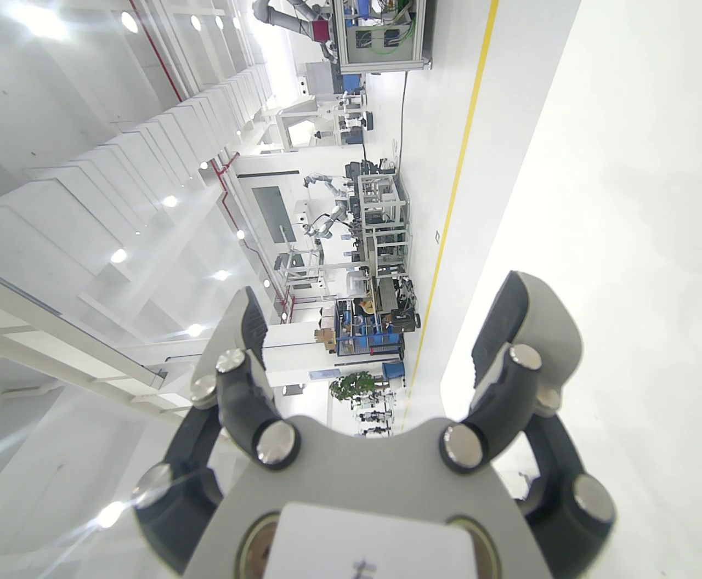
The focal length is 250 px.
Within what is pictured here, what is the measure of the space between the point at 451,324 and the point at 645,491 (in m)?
2.539

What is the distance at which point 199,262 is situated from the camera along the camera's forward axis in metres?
4.655

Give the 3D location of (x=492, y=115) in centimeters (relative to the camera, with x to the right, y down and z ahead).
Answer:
(80.2, -103.4, 163.0)

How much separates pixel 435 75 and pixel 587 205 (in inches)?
120.13

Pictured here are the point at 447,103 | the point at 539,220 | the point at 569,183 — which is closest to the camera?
the point at 569,183

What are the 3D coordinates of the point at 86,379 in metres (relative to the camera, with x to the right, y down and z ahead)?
(-3.476, 1.322, 2.967)

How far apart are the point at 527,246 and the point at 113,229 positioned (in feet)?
12.616

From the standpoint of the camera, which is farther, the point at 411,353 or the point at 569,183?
the point at 411,353

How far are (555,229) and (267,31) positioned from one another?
7630mm

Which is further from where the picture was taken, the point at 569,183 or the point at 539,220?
the point at 539,220

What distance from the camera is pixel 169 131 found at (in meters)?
3.334

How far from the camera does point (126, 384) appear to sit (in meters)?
3.156

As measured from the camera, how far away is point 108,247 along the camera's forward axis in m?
2.614

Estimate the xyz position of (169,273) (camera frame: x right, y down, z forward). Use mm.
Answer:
(-3325, 44, 4006)

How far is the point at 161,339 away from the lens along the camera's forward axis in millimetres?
3873

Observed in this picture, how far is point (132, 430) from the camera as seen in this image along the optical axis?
3798 millimetres

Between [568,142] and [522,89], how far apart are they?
4.952ft

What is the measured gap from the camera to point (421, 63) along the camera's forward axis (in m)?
2.505

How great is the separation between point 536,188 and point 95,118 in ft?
15.961

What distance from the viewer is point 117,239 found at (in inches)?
106.06

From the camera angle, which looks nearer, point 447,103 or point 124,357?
point 447,103

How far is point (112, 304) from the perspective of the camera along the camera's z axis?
2.967m

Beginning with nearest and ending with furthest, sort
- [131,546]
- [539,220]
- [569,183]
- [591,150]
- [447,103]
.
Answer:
[591,150] < [569,183] < [539,220] < [447,103] < [131,546]
